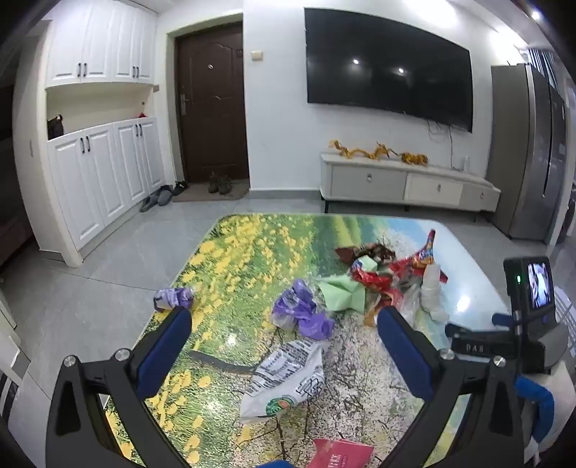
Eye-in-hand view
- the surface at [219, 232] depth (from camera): 0.475 meters
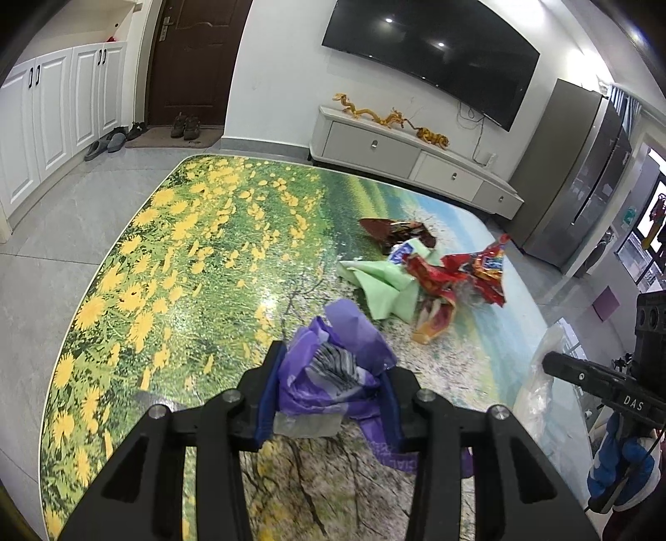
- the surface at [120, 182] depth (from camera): 0.989 meters
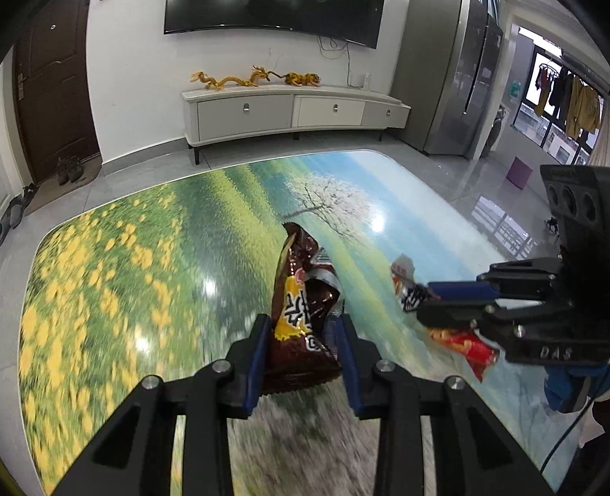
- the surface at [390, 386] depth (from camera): 0.067 meters
